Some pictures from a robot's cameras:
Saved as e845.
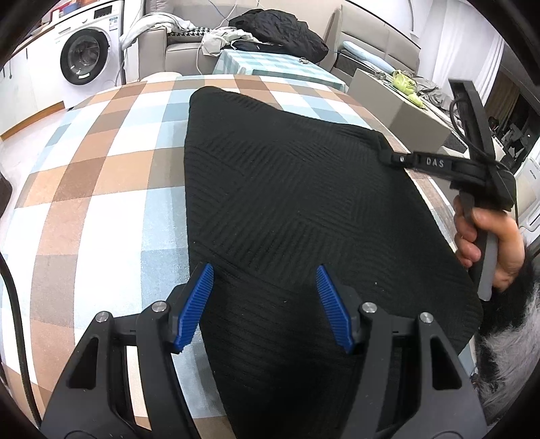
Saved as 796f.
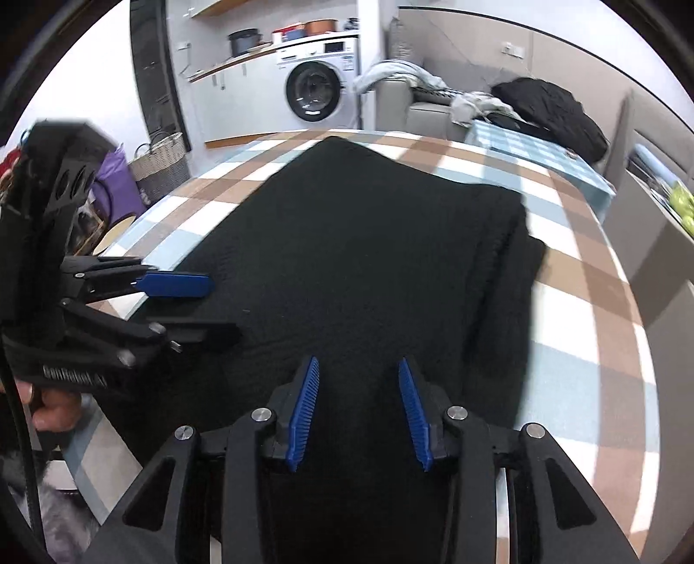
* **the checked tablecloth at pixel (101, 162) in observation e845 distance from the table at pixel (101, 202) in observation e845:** 7 cm
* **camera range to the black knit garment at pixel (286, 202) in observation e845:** 18 cm
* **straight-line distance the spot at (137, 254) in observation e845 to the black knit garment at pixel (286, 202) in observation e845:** 14 cm
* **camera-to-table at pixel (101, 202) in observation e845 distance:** 17 cm
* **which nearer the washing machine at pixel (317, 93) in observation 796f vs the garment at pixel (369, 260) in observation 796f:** The garment
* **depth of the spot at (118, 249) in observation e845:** 15 cm
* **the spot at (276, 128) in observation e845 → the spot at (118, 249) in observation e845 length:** 22 cm
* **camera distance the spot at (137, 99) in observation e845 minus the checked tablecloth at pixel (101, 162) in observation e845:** 12 cm
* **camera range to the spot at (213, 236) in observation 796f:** 22 cm
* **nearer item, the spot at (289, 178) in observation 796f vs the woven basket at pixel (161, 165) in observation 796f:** The spot at (289, 178) in observation 796f
